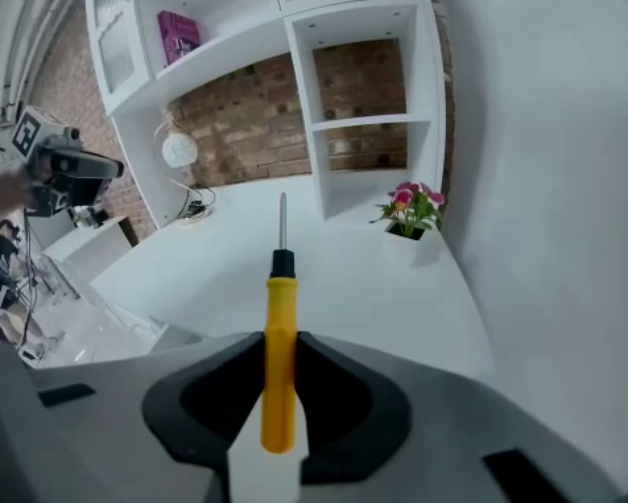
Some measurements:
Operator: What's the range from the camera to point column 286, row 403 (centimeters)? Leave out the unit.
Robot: 10.1
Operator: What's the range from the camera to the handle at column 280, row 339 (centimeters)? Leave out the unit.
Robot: 10.9
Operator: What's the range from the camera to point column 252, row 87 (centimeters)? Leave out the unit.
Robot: 59.6
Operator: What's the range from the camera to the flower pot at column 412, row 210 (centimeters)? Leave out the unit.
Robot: 33.1
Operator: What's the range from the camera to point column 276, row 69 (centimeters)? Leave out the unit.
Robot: 54.7
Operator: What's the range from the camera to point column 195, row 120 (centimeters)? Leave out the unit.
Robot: 69.5
